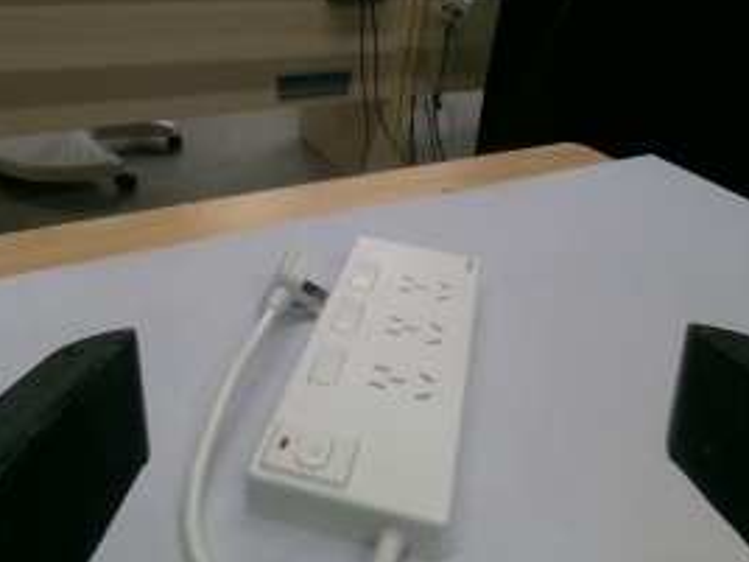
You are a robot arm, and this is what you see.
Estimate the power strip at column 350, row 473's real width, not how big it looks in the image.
The power strip at column 350, row 473: about 8.3 centimeters.

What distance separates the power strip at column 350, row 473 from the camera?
The power strip at column 350, row 473 sits about 25.6 centimeters away.

